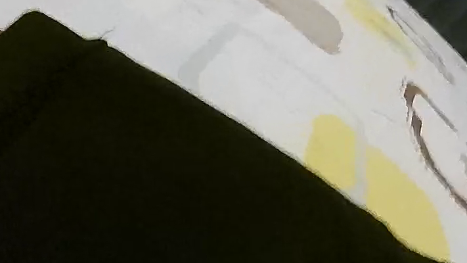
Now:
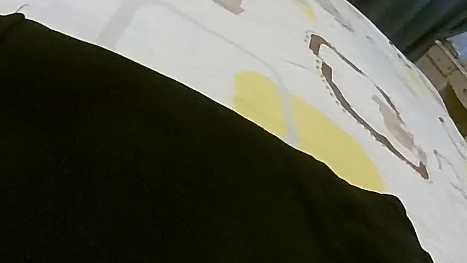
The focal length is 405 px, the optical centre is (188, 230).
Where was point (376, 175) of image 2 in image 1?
[442, 239]
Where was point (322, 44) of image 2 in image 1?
[418, 94]
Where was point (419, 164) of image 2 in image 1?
out of view
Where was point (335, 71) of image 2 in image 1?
[425, 125]
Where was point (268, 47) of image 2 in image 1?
[357, 92]
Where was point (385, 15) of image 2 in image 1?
out of view
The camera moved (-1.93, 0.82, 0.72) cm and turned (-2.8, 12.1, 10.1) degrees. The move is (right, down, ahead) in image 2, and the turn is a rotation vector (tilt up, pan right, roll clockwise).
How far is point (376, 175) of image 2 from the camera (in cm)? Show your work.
In image 1: (442, 239)
Lens distortion: too large to triangulate
Depth by eye ≈ 37.5 cm
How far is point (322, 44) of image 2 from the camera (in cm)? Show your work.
In image 1: (418, 94)
Lens distortion: too large to triangulate
Depth by eye ≈ 56.2 cm
